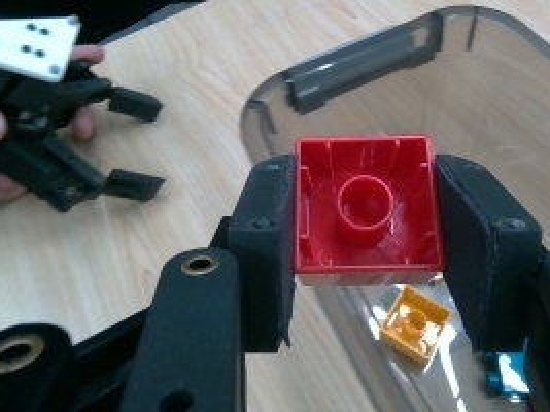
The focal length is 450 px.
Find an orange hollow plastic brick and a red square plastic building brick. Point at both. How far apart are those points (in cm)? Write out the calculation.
Orange hollow plastic brick: at (419, 316), depth ≈ 26.6 cm
Red square plastic building brick: at (367, 211), depth ≈ 10.8 cm
Offset across the image ≈ 9.1 cm
Depth offset = 26.6 − 10.8 = 15.8 cm
Total distance = √(offset across the image² + depth offset²) = √(9.1² + 15.8²) = 18.2 cm
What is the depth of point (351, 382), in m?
0.265
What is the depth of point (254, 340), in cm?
7.8
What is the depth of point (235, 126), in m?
0.384
